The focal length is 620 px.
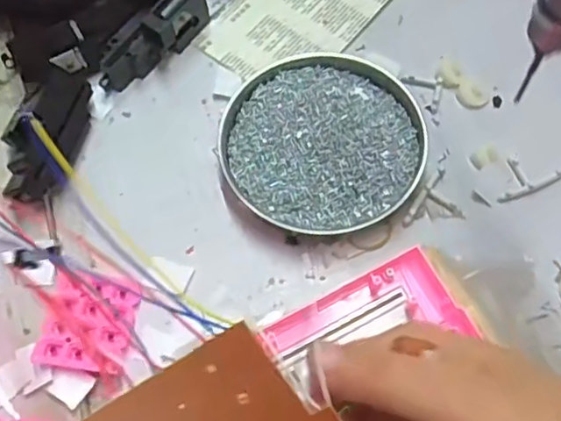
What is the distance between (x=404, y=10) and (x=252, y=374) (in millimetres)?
376

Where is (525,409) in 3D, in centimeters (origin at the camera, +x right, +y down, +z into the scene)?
(8.6, 6.9, 21.4)

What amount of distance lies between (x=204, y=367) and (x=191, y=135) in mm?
287

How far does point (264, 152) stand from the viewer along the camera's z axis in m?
0.43

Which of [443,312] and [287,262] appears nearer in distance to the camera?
[443,312]

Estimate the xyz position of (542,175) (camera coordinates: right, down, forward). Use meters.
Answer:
(0.179, -0.024, 0.418)

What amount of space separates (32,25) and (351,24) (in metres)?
0.25

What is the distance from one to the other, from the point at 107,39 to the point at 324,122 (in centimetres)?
17.4

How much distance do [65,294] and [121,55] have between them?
17.9cm

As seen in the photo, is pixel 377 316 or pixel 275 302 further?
pixel 275 302

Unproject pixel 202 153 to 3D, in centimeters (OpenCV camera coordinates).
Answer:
(-5.5, -4.0, 44.5)

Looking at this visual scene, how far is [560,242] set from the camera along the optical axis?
15.91 inches

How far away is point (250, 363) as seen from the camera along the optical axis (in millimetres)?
188

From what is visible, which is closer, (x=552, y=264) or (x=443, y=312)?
(x=443, y=312)

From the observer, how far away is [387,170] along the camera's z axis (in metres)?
0.41

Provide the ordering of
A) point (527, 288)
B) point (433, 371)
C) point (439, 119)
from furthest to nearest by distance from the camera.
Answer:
point (439, 119), point (527, 288), point (433, 371)

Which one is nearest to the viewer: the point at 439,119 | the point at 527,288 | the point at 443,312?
the point at 443,312

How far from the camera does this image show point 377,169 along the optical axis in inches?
16.17

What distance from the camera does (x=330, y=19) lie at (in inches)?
19.03

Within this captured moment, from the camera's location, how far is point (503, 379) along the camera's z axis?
0.22m

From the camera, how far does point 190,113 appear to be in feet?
1.51

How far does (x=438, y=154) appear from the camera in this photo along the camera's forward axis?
433 mm

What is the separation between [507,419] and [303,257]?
211mm
